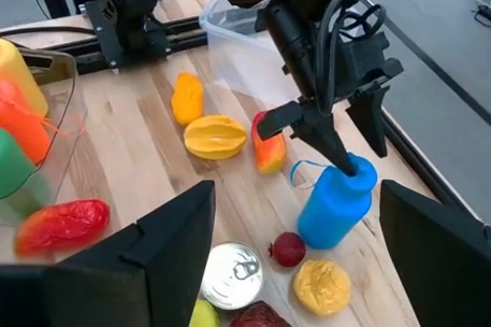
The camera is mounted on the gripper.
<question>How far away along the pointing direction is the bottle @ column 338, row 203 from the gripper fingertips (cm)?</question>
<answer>about 28.0 cm</answer>
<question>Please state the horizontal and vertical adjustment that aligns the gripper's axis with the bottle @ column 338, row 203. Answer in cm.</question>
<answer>8.0 cm right, 17.5 cm down</answer>
